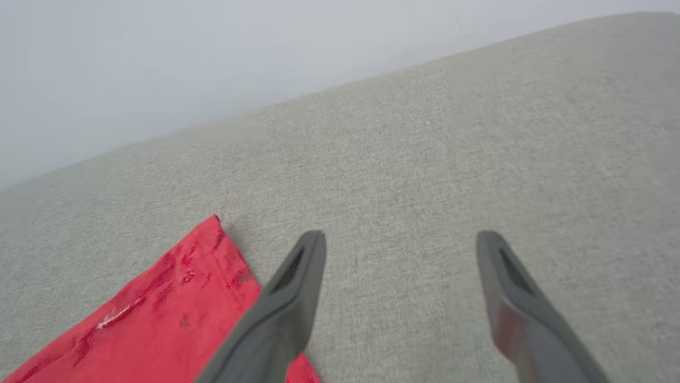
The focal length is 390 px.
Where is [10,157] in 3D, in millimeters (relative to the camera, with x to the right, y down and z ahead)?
(-508, -52, 655)

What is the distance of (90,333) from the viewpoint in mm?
233

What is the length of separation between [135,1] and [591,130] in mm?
520

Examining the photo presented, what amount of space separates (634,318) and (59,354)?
0.986 ft

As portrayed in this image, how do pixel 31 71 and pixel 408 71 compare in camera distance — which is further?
pixel 31 71

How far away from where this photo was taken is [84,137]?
2.063 feet

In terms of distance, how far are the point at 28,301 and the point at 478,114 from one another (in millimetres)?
342

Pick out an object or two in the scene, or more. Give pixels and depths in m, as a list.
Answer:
- pale plain wall (132, 37): 0.529 m

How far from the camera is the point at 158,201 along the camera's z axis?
0.322m

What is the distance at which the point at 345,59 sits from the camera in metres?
0.534

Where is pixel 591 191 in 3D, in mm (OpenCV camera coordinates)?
(138, -1, 193)

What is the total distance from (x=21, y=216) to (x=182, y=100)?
0.834 ft

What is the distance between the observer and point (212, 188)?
308 millimetres

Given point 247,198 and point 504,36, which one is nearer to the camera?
point 247,198

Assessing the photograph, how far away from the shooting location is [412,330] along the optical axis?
0.172 meters

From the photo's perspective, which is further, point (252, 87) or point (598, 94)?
point (252, 87)

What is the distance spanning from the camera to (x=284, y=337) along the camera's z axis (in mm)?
84

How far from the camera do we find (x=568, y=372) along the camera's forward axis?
0.197 ft
